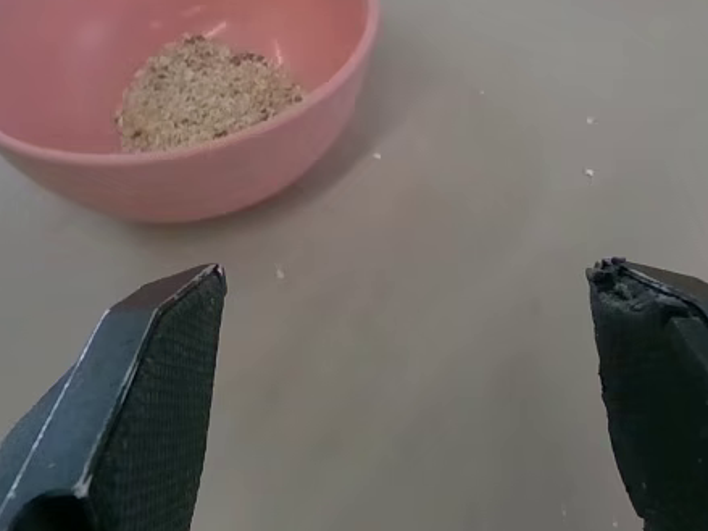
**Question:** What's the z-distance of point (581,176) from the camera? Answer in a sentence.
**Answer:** That's 22.8 cm.

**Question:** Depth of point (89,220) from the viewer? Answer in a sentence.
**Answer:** That's 22.1 cm.

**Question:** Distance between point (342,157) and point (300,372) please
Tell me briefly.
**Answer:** About 9.0 cm apart.

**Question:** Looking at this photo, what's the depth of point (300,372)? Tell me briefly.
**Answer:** About 18.0 cm.

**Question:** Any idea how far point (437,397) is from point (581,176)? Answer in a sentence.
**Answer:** The distance is about 10.6 cm.

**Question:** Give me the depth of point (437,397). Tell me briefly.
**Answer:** About 17.1 cm.

